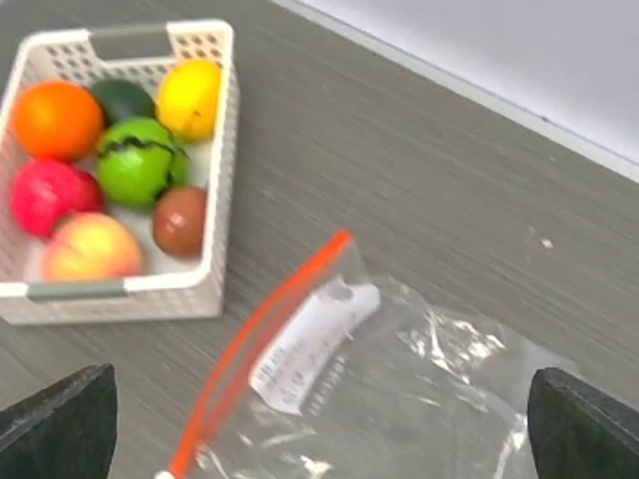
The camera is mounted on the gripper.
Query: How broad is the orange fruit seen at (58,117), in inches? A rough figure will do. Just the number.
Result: 3
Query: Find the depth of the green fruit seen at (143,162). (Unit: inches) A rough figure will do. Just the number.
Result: 24
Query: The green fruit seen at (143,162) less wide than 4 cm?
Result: no
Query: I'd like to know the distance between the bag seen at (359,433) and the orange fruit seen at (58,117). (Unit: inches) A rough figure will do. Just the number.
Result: 15
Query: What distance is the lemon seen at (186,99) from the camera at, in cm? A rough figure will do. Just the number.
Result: 67
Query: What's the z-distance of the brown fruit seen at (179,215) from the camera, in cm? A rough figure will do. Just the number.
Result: 61
